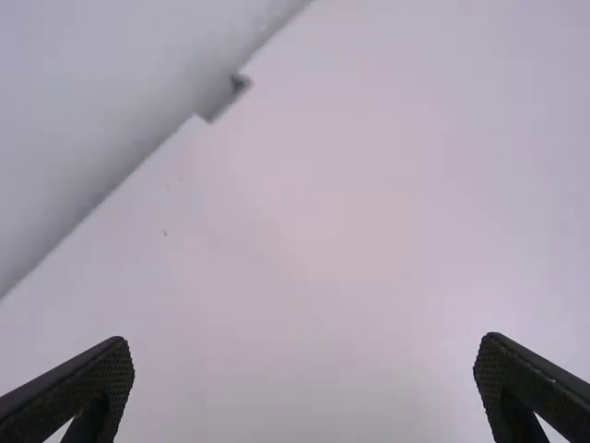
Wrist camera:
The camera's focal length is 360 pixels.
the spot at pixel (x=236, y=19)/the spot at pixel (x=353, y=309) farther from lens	the spot at pixel (x=236, y=19)
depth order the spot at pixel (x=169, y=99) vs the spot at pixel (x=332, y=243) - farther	the spot at pixel (x=169, y=99)
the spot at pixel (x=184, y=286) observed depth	0.299 m
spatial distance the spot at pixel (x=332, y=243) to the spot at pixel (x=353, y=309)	0.054 m
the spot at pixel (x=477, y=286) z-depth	0.244 m
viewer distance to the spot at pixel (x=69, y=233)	0.382 m
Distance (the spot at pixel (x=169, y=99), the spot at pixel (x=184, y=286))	0.208 m
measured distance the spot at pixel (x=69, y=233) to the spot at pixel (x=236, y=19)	0.291 m
